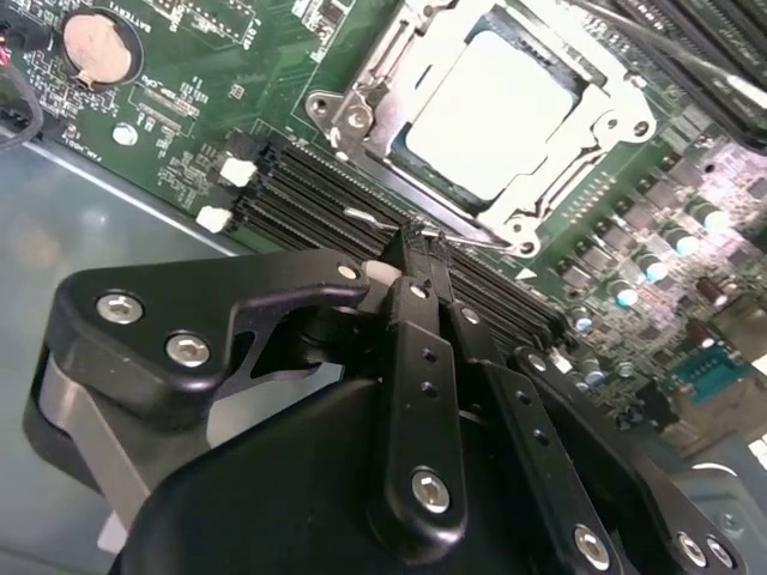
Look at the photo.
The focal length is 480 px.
- object width the chip: 1.7 inches
- distance from camera to the cover: 6.0 inches
- estimated depth of the chip: 6.0 inches
